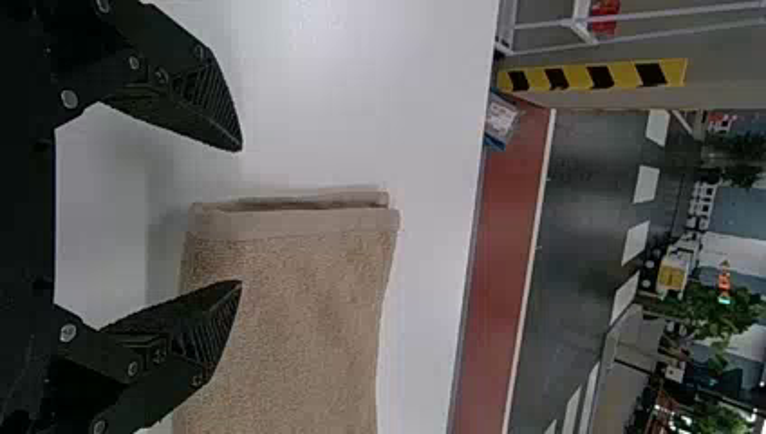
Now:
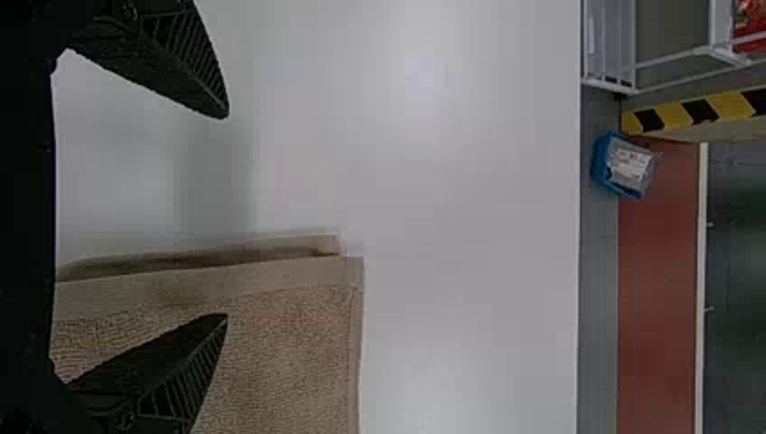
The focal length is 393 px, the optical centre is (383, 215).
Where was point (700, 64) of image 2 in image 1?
[562, 35]
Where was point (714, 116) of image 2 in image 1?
[565, 85]
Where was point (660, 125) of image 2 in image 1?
[526, 86]
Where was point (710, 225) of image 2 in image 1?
[549, 179]
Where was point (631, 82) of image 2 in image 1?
[509, 42]
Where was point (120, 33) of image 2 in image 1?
on the gripper
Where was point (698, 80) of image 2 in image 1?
[559, 50]
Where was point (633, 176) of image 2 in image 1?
[500, 129]
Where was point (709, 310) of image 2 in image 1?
[538, 248]
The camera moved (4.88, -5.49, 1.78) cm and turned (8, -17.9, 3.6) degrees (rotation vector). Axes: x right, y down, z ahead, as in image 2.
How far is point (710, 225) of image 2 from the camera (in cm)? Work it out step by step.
Match in image 1: (549, 179)
Lens distortion: small
Corrected for the turn = (549, 179) rotated by (-8, 17.9, -3.6) degrees = (719, 216)
Shift in x = 719 - 710 = 9 px, too small to triangulate
Estimated depth: about 241.9 cm
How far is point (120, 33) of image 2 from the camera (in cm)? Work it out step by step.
Match in image 1: it moves with the camera, so can't triangulate
Estimated depth: about 11.0 cm
